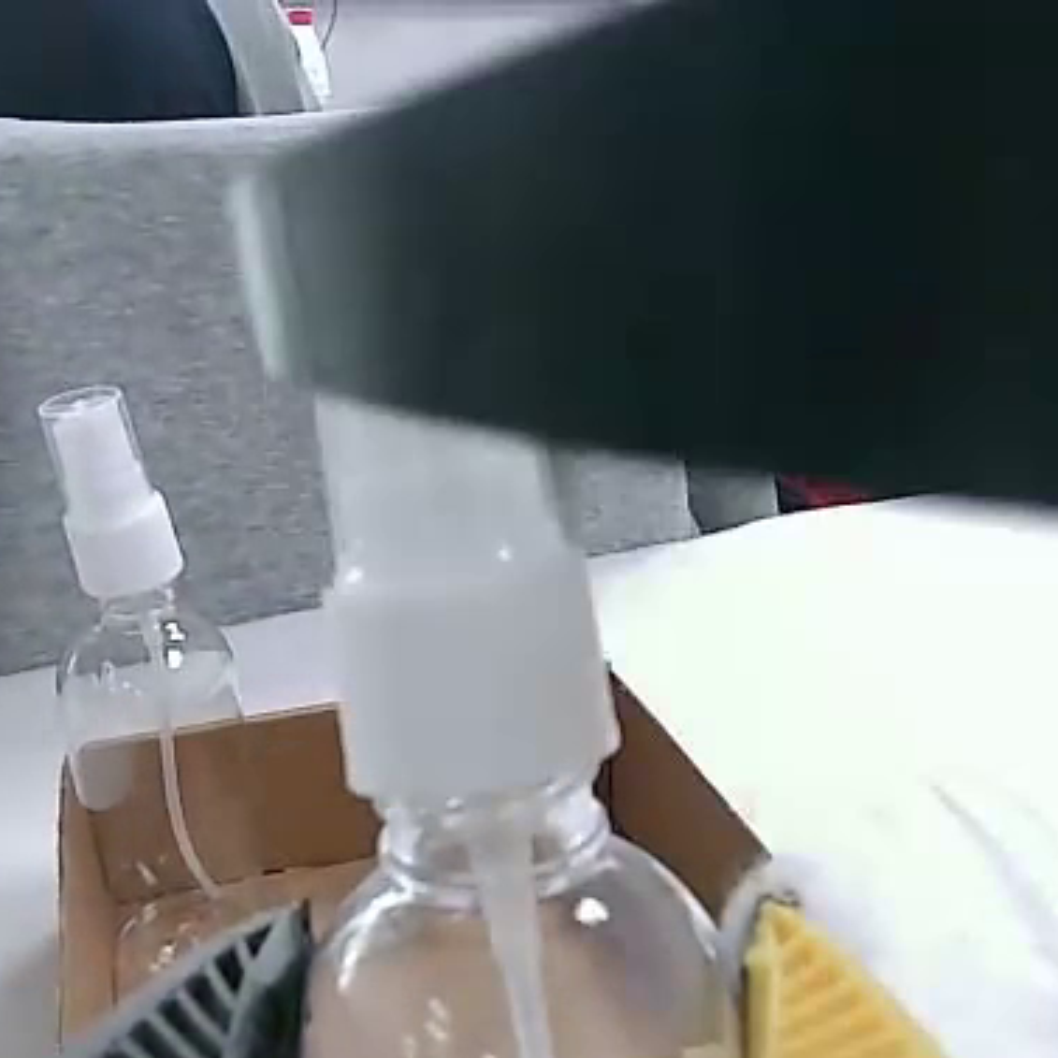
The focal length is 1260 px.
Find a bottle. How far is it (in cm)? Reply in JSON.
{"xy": [150, 672], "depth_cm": 32.3}
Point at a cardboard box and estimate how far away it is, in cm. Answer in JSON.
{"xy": [282, 829], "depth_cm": 37.7}
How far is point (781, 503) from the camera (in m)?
0.631
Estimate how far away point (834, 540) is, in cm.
59.5
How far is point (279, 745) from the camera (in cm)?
36.3
